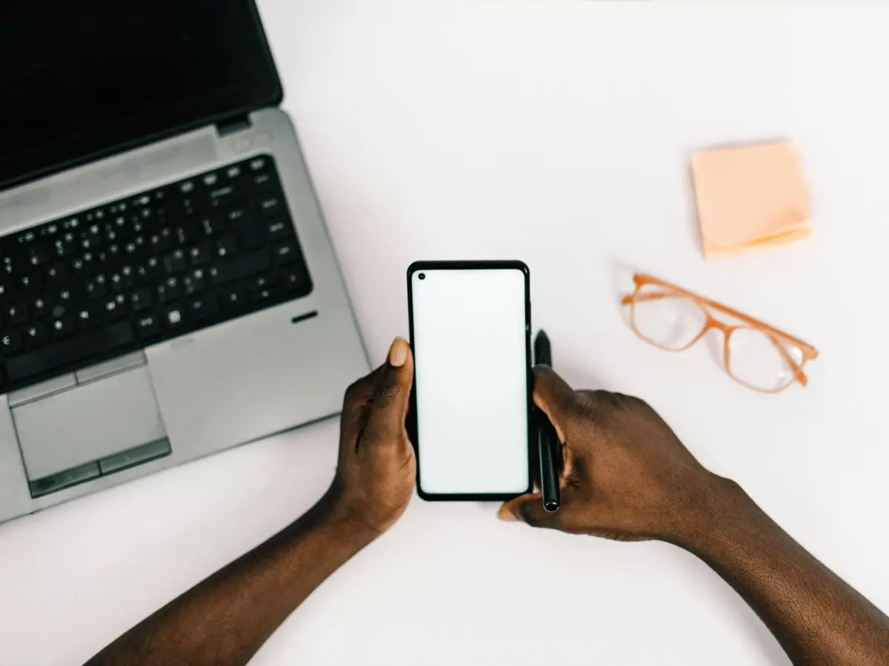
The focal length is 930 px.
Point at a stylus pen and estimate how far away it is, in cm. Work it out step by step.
Location: (547, 435)
Edges: (541, 330), (550, 510)
Size in the image = √((550 - 541)² + (510 - 330)²) = 180 px
True size ≈ 11.8 cm
Distance from the camera = focal length · true size / size in the image = 930 · 11.8 / 180 = 61.0 cm
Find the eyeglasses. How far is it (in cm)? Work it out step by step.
Location: (741, 341)
Edges: (624, 297), (807, 380)
Size in the image = √((807 - 624)² + (380 - 297)²) = 201 px
True size ≈ 14.9 cm
Distance from the camera = focal length · true size / size in the image = 930 · 14.9 / 201 = 68.9 cm
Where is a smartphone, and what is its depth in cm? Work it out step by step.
Location: (471, 378)
Edges: (467, 261), (475, 499)
Size in the image = √((475 - 467)² + (499 - 261)²) = 238 px
True size ≈ 15.5 cm
Distance from the camera = focal length · true size / size in the image = 930 · 15.5 / 238 = 60.6 cm
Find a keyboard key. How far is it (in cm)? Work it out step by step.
Location: (68, 351)
Edges: (8, 371), (132, 330)
Size in the image = √((132 - 8)² + (371 - 330)²) = 131 px
True size ≈ 9.5 cm
Distance from the camera = focal length · true size / size in the image = 930 · 9.5 / 131 = 67.4 cm
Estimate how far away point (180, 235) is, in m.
0.680
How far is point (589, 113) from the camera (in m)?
0.721
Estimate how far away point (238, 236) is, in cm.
67.8
